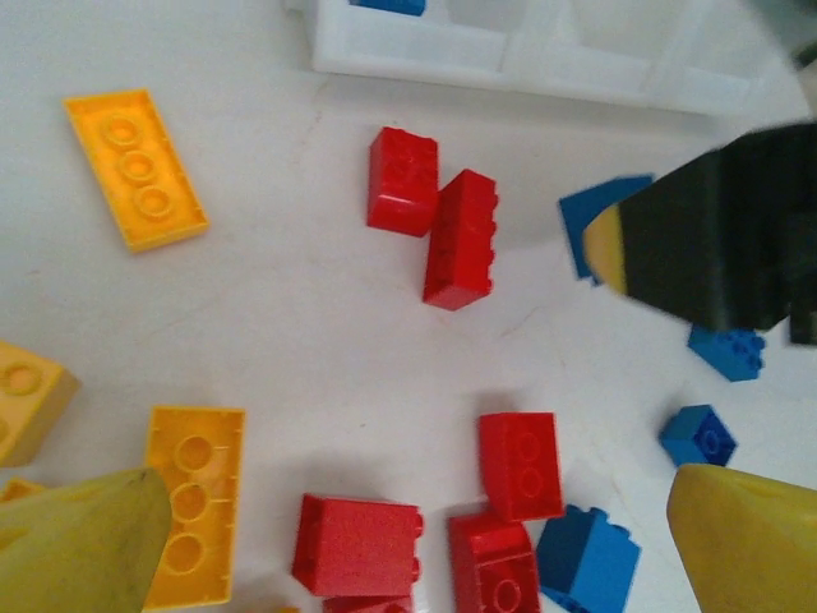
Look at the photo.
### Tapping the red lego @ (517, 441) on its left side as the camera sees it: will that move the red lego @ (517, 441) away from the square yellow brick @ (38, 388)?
Yes

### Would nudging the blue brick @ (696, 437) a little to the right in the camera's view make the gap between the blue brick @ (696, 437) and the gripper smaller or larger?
Larger

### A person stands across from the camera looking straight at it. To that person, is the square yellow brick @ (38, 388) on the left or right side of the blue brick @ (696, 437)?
Right

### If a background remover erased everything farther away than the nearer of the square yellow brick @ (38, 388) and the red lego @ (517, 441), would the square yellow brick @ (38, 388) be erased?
No

